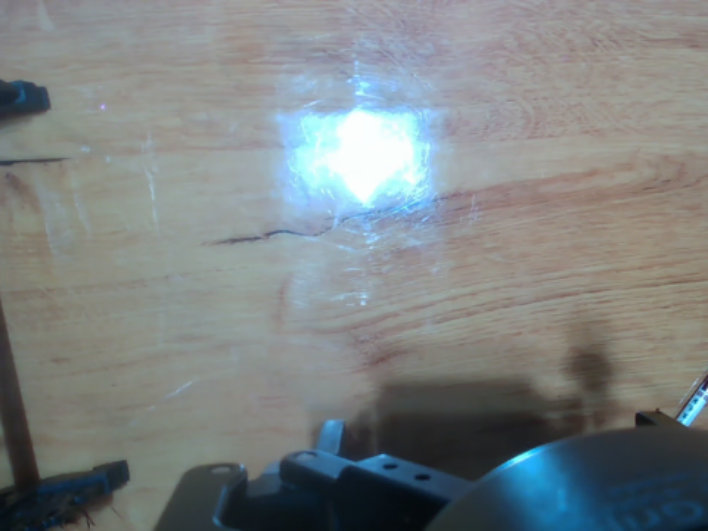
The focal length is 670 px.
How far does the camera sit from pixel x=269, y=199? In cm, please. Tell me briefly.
Close to 42.5 cm.
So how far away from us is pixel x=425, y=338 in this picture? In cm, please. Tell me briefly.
About 42.3 cm.
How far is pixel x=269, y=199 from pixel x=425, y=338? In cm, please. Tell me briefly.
~13.3 cm
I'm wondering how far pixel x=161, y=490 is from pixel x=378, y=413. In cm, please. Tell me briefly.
14.8 cm or so.
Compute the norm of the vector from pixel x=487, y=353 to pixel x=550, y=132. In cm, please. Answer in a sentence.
I'd say 14.6 cm.
